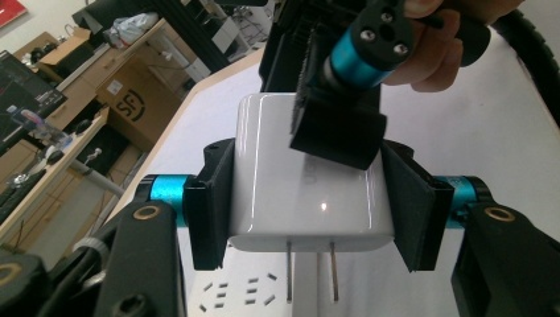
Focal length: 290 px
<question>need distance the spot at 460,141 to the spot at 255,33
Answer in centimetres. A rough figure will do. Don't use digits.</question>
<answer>two hundred eighty centimetres</answer>
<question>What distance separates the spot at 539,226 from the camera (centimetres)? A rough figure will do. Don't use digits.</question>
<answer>fourteen centimetres</answer>
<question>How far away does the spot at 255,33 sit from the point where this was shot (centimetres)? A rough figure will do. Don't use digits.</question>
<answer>two hundred seventy-one centimetres</answer>
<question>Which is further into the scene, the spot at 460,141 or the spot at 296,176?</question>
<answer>the spot at 460,141</answer>
